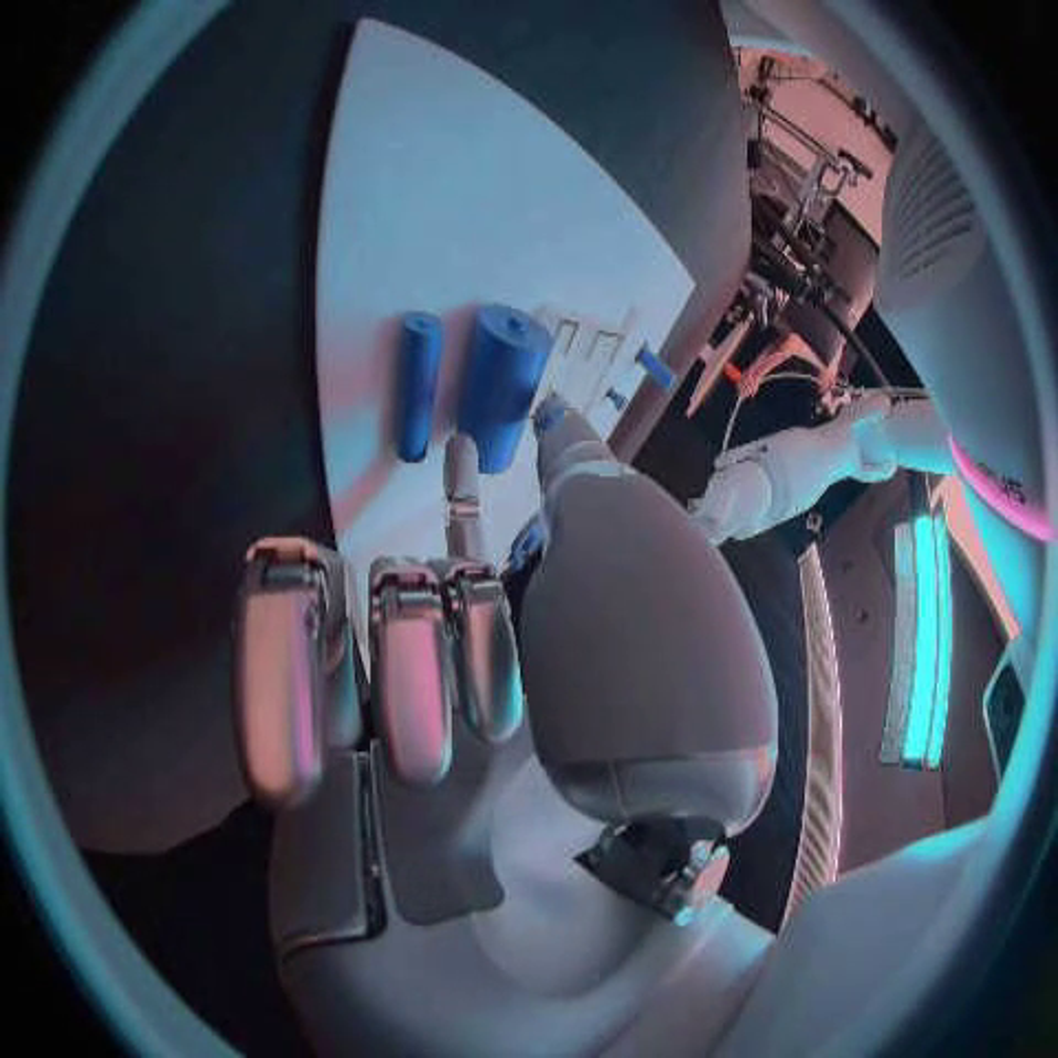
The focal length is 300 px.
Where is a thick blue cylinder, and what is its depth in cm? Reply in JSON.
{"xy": [501, 384], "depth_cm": 11.6}
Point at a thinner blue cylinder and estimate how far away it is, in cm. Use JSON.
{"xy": [417, 384], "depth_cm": 9.8}
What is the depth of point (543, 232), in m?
0.110
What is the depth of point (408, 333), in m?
0.087
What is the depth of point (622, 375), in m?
0.283
